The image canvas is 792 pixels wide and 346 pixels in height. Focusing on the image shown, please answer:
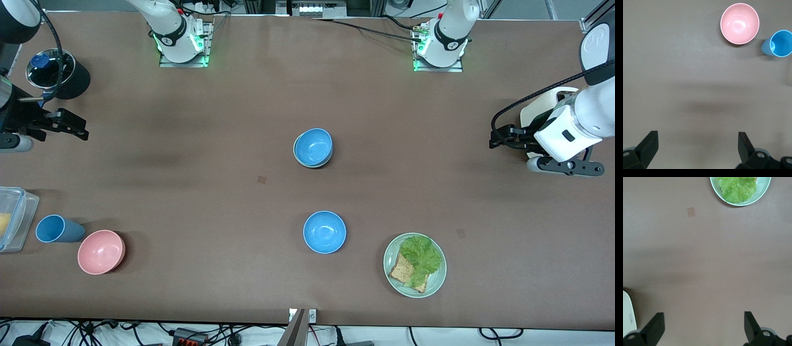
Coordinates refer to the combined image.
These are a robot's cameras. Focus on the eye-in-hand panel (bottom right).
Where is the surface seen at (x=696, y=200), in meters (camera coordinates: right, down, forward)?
(-0.038, -0.206, 0.463)

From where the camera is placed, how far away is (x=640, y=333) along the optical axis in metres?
0.115

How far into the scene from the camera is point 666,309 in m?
0.562

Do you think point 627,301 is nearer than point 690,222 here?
No

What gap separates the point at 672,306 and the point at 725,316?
0.754 ft

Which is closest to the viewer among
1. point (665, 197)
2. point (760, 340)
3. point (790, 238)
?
point (760, 340)

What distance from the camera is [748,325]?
12.8cm

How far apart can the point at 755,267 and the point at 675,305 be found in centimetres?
35.7

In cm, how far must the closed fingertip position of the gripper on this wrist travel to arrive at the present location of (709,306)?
41.6

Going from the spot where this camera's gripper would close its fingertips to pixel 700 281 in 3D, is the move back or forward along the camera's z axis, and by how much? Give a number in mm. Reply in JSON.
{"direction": "forward", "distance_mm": 369}

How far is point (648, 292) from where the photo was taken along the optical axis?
1.774 feet

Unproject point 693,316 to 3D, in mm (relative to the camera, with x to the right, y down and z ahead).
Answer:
(-58, 228, 571)

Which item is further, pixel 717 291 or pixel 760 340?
pixel 717 291

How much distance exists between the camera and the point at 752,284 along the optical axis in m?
0.540

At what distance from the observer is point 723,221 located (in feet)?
1.576

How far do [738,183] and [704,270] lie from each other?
0.316m

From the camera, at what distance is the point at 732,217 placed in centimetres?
47.8

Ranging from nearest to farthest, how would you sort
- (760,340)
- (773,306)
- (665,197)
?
1. (760,340)
2. (665,197)
3. (773,306)

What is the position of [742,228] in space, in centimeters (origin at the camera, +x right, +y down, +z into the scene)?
(12.6, -11.9, 48.7)

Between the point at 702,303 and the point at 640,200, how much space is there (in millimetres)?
438

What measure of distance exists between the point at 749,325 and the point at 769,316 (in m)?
0.545

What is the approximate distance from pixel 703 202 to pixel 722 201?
2.55 inches

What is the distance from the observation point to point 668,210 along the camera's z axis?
46.9 centimetres

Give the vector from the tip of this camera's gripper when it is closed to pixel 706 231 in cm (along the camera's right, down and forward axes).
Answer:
(0.0, -17.0, 32.5)

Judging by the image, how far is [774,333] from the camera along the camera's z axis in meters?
0.102

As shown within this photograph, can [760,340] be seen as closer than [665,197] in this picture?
Yes

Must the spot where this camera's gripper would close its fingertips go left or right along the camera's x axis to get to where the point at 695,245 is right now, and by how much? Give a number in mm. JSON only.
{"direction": "left", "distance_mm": 39}
